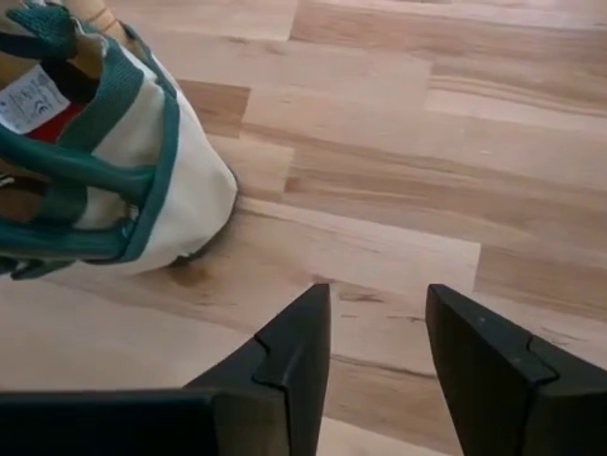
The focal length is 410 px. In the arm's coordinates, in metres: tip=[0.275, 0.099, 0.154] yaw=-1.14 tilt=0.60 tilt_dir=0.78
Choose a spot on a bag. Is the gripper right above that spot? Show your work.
Bag: at (84, 179)
Spot straight below the gripper: (421, 305)
Error right in the image ≈ -0.124 m
Error up in the image ≈ 0.048 m
Image right, in the arm's axes = (cos(yaw), sin(yaw)) = (cos(-1.14), sin(-1.14)) = (0.418, -0.909)
Image up, in the arm's axes = (-sin(yaw), cos(yaw)) = (0.909, 0.418)
Move = error right × image right + error up × image up = -0.124 × (0.418, -0.909) + 0.048 × (0.909, 0.418) = (-0.008, 0.133) m
New position = tip + move = (0.275, 0.099) + (-0.008, 0.133) = (0.267, 0.232) m
Distance to move = √((-0.008)² + 0.133²) = 0.133 m
Lined up (within 0.02 m)? 0.133 ≥ 0.02, so no
